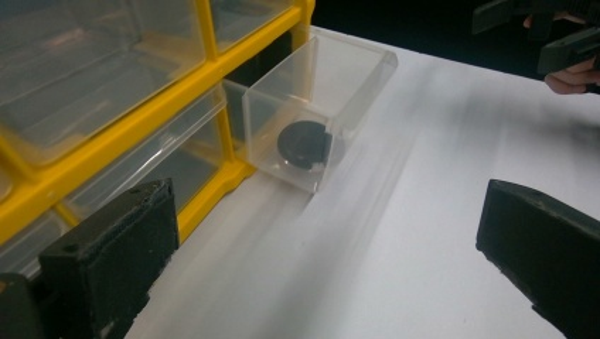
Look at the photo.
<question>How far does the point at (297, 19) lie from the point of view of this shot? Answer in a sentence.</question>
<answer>The point at (297, 19) sits about 11.0 inches away.</answer>
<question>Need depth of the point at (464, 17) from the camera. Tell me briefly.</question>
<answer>17.7 inches, roughly.</answer>
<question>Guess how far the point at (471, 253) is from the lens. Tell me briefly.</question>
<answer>Roughly 9.9 inches.</answer>
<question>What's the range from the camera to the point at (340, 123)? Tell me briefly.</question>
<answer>Estimated at 7.7 inches.</answer>
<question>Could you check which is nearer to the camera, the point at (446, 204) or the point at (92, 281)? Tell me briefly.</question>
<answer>The point at (92, 281), by the look of it.</answer>
